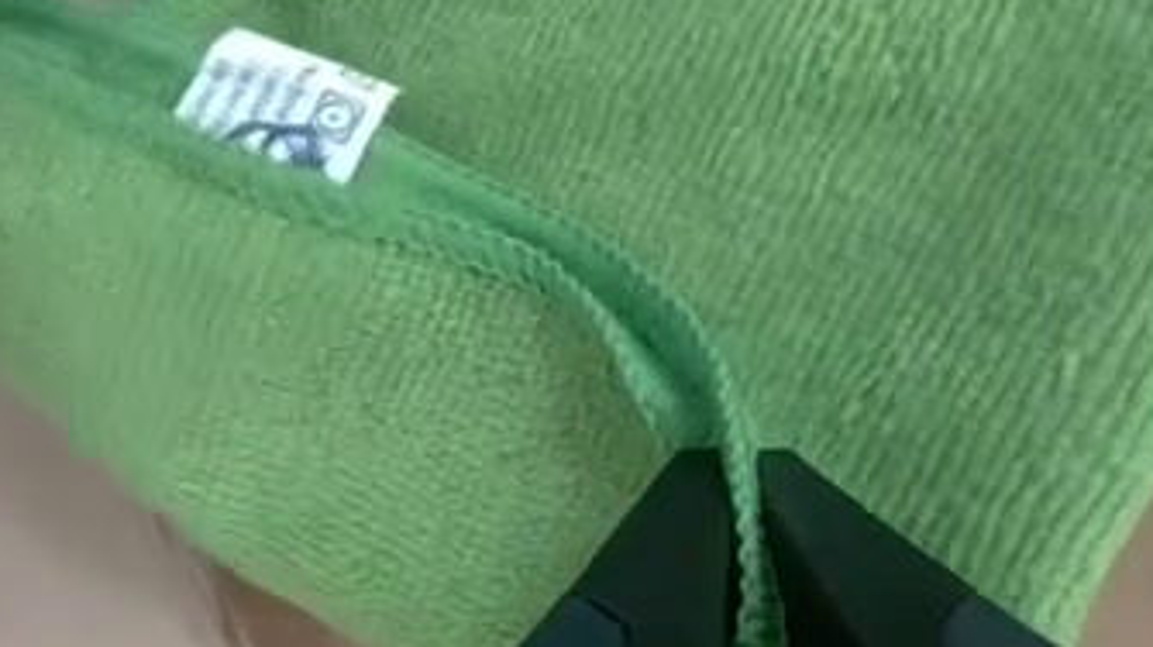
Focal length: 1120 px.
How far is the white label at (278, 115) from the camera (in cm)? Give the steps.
Actual size: about 1.5 cm
Edges: (262, 158), (304, 52)
Size in the image = sqrt((304 - 262)^2 + (158 - 52)^2) = 114 px
Depth = focal length * actual size / size in the image = 1120 * 1.5 / 114 = 14.7 cm
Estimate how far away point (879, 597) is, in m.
0.073
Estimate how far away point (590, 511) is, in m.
0.126
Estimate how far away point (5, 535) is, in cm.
17.2
